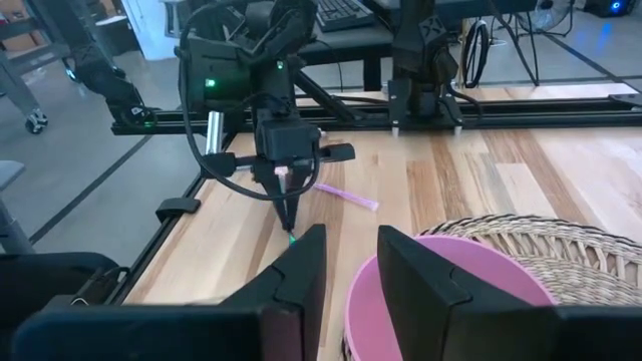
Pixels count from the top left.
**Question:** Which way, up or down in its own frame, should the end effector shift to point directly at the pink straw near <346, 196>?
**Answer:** down

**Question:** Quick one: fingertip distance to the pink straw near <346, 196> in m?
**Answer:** 0.358

